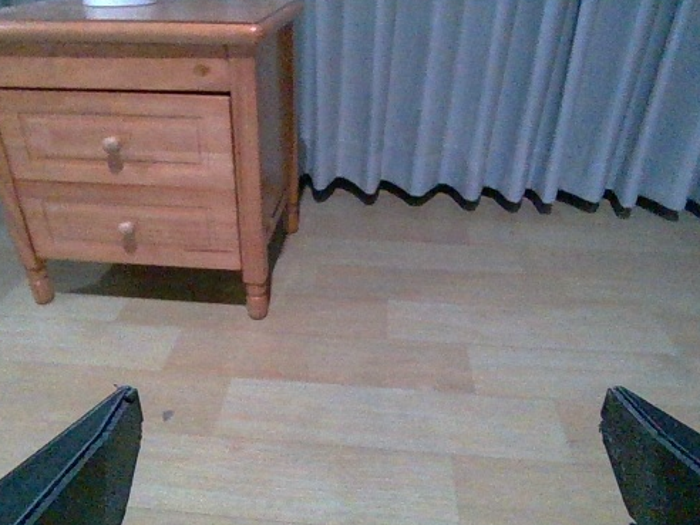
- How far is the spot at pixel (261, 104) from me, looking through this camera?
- Its depth is about 83.4 centimetres.
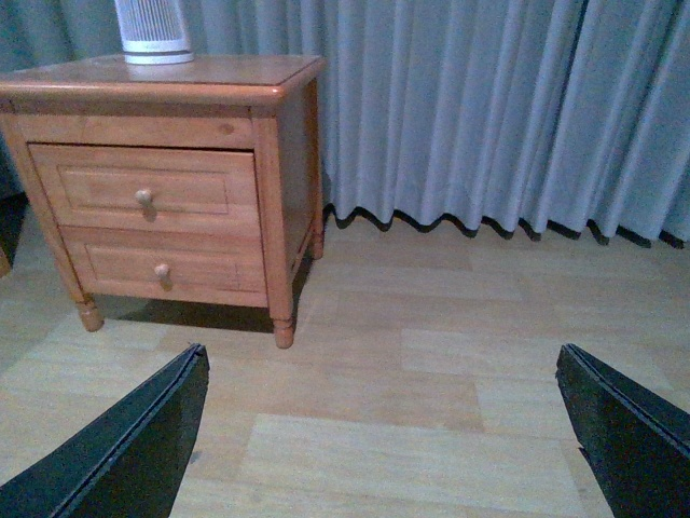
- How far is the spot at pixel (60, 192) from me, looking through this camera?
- Its depth is about 71.0 centimetres.
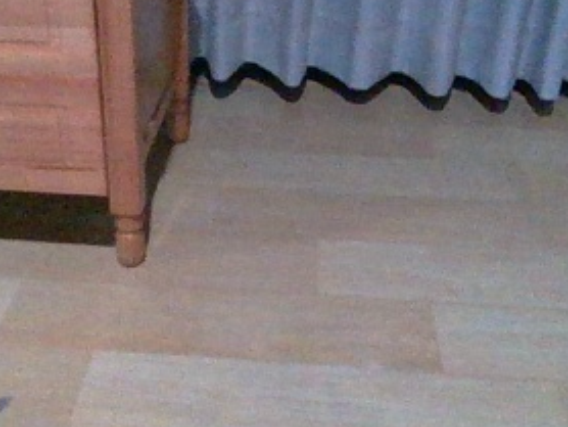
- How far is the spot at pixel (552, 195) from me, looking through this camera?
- Its depth is about 121.6 centimetres.
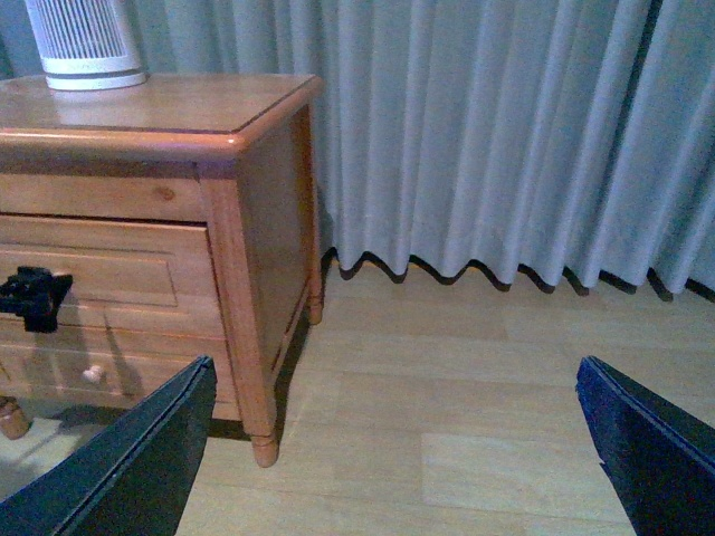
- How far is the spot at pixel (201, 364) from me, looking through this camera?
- Its depth is about 9.4 centimetres.
